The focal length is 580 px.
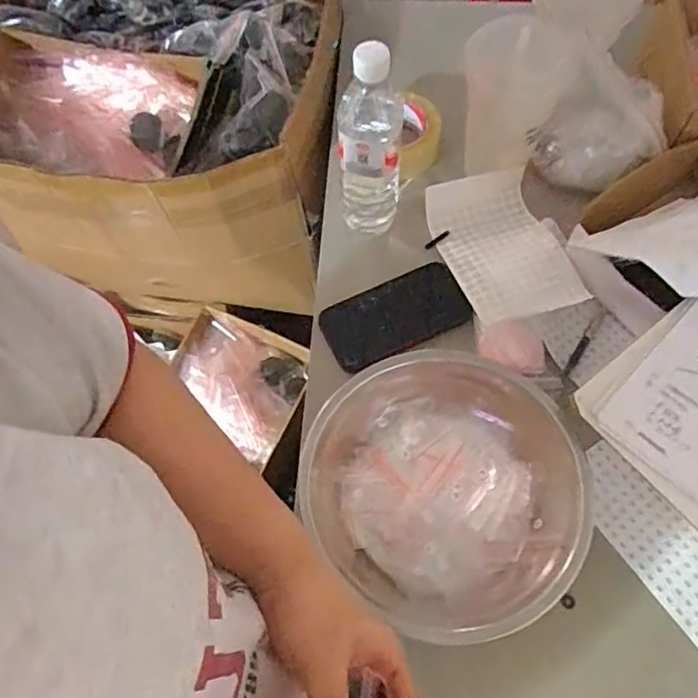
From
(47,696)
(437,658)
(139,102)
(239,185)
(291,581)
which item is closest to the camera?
(47,696)

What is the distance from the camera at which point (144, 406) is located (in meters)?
0.37

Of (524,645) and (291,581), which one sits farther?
(524,645)

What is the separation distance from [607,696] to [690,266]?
385 mm

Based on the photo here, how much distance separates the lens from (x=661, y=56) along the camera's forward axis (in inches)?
29.53

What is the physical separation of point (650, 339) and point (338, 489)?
0.32m

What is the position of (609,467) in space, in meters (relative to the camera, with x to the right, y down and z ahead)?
(0.262, 0.119, 0.579)

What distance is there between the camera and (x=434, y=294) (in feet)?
2.18

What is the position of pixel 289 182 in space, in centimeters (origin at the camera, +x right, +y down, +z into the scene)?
(-7.6, -21.5, 76.4)

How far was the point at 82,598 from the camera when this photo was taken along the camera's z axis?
214 mm

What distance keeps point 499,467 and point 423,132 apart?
422 millimetres

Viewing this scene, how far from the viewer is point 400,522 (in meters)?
0.55

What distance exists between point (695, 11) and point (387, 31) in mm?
411

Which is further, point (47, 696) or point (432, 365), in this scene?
point (432, 365)

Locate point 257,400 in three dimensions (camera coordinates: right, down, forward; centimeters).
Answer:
(-15.7, 8.9, 99.7)

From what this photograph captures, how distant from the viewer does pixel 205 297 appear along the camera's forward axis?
41.42 inches

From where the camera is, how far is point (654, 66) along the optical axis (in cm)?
75.5

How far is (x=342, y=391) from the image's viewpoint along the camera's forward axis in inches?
21.57

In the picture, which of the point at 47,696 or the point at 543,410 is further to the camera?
the point at 543,410

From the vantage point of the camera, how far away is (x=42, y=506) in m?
0.21

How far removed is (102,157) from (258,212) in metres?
0.24

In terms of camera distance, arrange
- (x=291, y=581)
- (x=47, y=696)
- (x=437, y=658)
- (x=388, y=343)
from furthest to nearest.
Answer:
(x=388, y=343) → (x=437, y=658) → (x=291, y=581) → (x=47, y=696)
